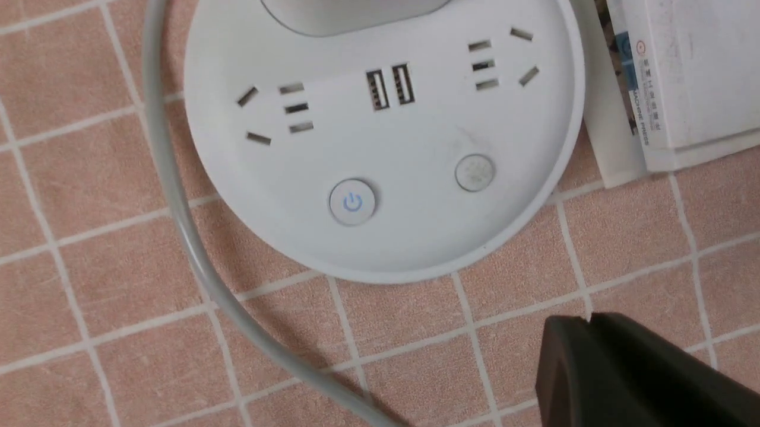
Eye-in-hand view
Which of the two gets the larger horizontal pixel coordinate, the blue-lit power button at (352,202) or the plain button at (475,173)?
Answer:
The plain button.
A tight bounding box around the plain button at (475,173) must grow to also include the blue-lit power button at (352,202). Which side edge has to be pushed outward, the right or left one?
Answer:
Left.
